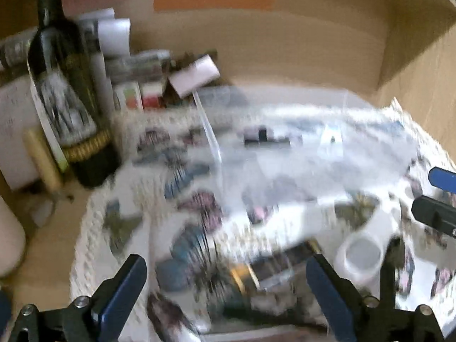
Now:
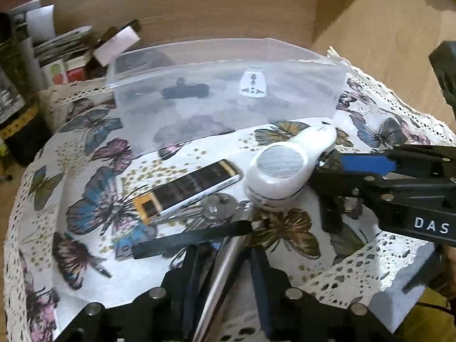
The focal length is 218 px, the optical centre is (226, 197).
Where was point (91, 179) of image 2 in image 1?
[180, 236]
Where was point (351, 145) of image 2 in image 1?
[410, 220]
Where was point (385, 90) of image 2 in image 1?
[440, 151]
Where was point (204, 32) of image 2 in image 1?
[278, 70]
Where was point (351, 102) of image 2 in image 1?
[411, 166]
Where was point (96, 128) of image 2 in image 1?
[177, 171]
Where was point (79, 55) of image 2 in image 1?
[154, 80]
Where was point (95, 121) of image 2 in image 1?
[174, 161]
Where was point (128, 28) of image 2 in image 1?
[207, 58]
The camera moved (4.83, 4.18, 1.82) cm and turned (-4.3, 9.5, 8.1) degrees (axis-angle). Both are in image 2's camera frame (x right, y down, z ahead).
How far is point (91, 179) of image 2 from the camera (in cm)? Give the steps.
Match in image 1: (180, 236)
Lens distortion: too large to triangulate
Depth ~ 16.1 cm
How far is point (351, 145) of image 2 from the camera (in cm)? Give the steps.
Match in image 1: (410, 220)
Lens distortion: too large to triangulate
Depth ~ 21.3 cm
